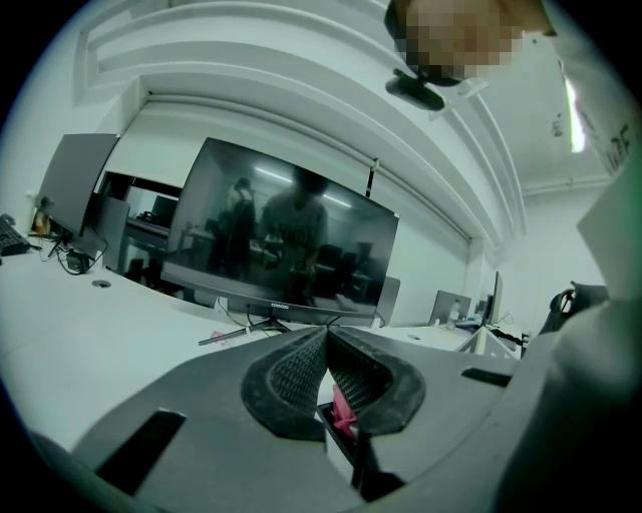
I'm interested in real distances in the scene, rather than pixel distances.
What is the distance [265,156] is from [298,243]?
0.763 ft

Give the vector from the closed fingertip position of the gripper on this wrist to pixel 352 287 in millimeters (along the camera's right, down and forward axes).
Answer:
(75, 37, 313)

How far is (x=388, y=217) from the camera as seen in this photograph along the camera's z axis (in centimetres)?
45.7

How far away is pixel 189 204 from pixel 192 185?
0.149 ft

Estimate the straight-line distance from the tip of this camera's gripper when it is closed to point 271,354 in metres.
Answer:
0.059

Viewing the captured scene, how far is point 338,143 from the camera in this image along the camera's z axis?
812 mm

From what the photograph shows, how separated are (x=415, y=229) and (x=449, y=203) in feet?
1.466

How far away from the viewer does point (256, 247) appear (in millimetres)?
327

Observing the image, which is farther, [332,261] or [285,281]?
[332,261]

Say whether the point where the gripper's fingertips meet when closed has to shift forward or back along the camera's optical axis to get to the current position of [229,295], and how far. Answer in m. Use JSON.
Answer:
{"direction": "forward", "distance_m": 0.201}

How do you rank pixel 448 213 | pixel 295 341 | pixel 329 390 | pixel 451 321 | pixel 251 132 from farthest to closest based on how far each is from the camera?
pixel 448 213 → pixel 451 321 → pixel 251 132 → pixel 329 390 → pixel 295 341

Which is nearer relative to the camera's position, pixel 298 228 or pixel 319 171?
pixel 298 228

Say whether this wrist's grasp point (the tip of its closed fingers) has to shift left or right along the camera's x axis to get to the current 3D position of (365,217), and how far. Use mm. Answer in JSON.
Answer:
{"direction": "right", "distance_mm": 114}

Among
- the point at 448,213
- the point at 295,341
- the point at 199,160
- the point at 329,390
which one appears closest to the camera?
the point at 295,341

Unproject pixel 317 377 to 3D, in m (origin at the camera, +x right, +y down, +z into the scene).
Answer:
(-0.004, 0.079, 0.082)

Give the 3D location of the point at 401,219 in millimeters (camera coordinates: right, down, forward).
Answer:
(580, -265, 1039)

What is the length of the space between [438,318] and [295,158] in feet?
4.360

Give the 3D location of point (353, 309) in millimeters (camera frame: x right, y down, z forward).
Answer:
(89, 160, 430)

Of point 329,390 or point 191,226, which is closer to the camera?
point 329,390

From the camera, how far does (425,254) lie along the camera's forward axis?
1152 millimetres

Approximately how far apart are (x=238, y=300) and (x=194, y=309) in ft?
0.668

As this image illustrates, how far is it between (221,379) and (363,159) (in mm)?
1132

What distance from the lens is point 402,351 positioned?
0.062 meters

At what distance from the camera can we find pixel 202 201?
0.905ft

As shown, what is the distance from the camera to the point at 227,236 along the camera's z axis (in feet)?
0.994

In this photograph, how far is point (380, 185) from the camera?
0.968 m

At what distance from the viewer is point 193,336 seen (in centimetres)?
25.4
